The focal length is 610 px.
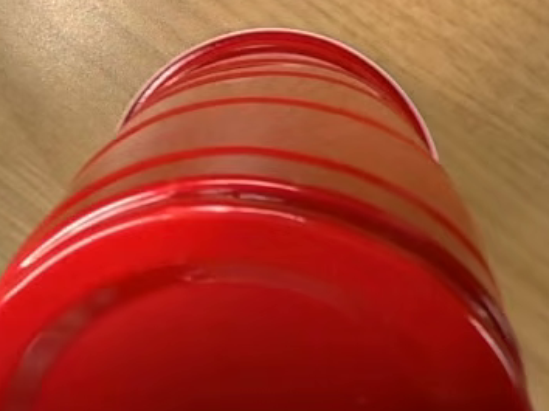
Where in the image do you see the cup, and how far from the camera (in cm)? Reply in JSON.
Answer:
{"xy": [256, 335], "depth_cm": 6.0}

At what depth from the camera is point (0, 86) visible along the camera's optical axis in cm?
16.4

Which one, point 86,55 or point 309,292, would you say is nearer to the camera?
point 309,292

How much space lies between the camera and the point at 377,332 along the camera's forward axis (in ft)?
0.19

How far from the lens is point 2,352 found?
61mm

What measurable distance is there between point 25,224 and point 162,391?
0.423 ft

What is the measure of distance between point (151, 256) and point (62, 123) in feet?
0.40

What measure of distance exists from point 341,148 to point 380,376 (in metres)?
0.03

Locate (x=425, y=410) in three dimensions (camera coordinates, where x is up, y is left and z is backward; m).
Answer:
(-0.020, -0.015, -0.061)

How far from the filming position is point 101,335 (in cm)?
6.0

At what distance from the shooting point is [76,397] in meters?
0.06

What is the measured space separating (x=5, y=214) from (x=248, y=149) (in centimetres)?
13.1

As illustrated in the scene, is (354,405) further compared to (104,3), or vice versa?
(104,3)

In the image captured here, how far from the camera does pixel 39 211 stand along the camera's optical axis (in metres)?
0.17

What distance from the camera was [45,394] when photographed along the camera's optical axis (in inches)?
2.47

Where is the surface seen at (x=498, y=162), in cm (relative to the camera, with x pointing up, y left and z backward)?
(1.2, -6.1, -16.8)

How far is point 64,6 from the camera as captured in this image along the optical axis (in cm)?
15.8
